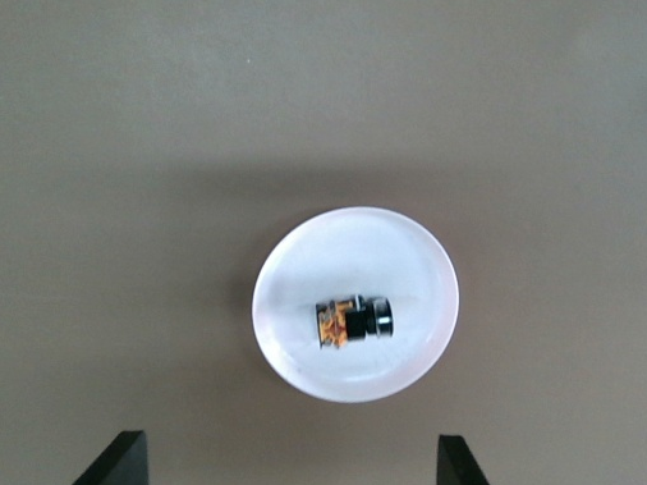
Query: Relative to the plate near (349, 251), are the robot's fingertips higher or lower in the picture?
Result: lower
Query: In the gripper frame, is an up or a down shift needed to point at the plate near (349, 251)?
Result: up
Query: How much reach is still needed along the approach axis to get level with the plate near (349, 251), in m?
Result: 0.287 meters
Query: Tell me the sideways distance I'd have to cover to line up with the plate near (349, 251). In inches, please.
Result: 1.3 inches to the right
